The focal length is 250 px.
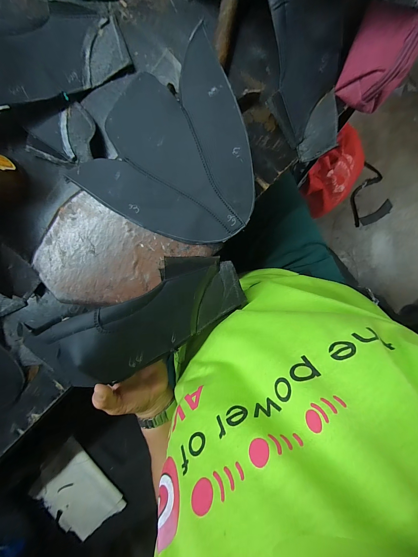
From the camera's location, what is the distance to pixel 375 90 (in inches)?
10.58

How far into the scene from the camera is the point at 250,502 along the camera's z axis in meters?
0.167

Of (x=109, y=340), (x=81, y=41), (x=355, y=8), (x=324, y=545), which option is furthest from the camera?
(x=81, y=41)

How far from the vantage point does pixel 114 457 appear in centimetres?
66.0

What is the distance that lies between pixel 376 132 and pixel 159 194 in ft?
3.477

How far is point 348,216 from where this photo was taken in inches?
40.08

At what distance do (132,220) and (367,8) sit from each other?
1.174 ft

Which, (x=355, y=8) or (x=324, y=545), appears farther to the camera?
(x=355, y=8)

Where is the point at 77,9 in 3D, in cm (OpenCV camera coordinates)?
(-15.6, -32.0, 29.3)

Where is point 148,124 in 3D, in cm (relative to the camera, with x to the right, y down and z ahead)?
(-7.2, -18.3, 29.2)

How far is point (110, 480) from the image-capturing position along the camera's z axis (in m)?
0.657

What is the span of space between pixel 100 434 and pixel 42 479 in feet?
0.815

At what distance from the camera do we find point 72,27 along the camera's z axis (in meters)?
0.294

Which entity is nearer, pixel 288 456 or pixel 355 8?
pixel 288 456

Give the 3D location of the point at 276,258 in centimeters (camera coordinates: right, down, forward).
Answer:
(11.9, -3.6, 43.5)

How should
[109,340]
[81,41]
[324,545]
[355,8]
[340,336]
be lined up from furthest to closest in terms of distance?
[81,41], [355,8], [109,340], [340,336], [324,545]

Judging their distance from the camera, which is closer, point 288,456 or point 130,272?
point 288,456

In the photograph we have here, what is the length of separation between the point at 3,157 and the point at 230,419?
405 mm

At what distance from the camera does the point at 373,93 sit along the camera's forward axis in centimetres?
27.4

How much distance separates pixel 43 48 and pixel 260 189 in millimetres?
304

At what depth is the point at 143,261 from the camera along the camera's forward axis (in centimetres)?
33.2

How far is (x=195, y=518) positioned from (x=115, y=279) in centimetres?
26.4

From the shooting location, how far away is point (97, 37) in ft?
1.001
